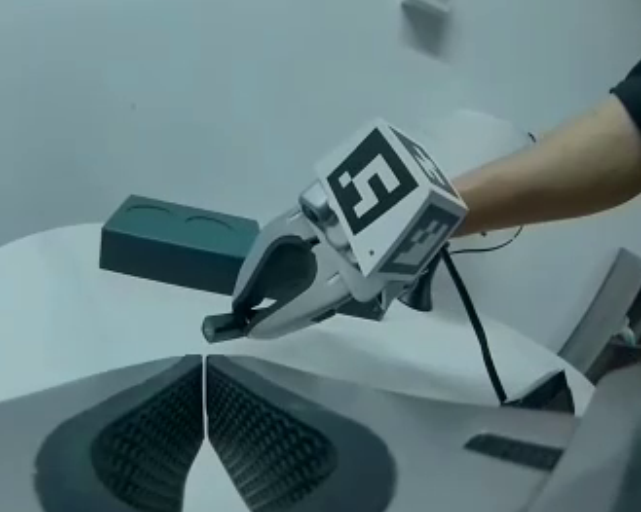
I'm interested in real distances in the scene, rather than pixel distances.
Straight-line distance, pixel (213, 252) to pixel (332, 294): 8 inches.
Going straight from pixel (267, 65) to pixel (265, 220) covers 13 inches.
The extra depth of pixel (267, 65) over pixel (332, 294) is 10 inches.
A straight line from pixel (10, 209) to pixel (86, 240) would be 17 inches long.
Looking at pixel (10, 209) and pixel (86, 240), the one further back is pixel (10, 209).
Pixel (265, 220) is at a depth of 25 inches.
